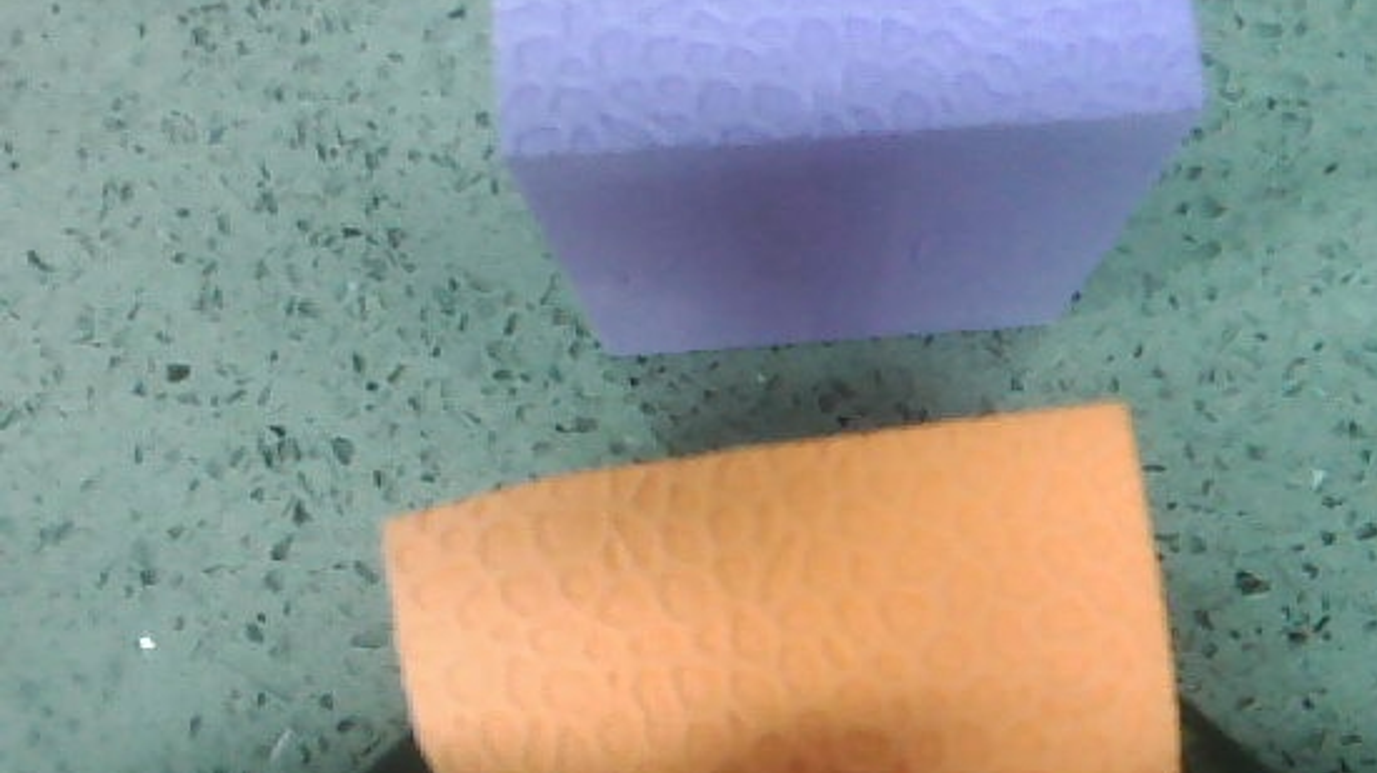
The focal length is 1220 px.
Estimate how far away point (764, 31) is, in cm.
10.5
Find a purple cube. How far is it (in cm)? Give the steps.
Location: (804, 136)
Edge pixels: (501, 141), (1180, 141)
Apparent size = 1180 - 501 = 679 px
Physical size ~ 5.9 cm
Depth = focal length * physical size / apparent size = 1220 * 5.9 / 679 = 10.6 cm
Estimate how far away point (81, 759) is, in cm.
15.1
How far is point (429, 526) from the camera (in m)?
0.095
